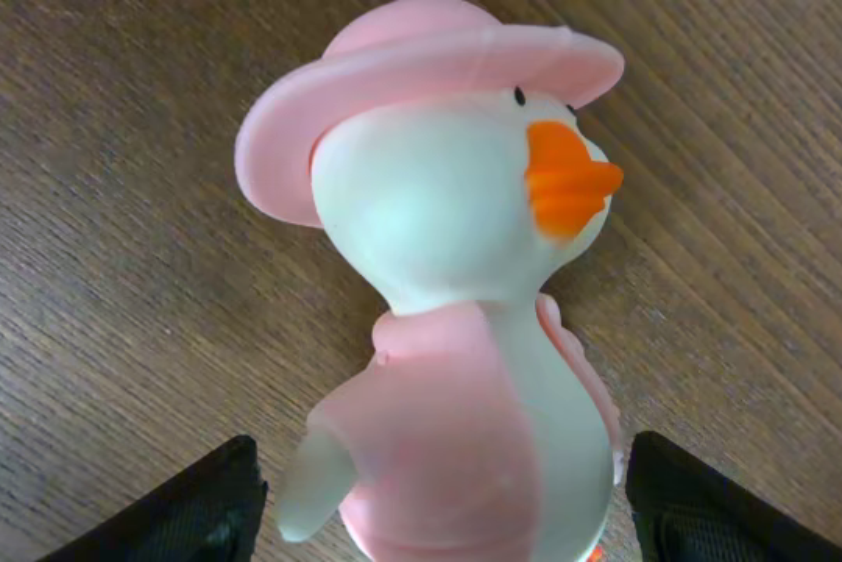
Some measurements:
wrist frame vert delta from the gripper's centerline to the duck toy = 6cm up.
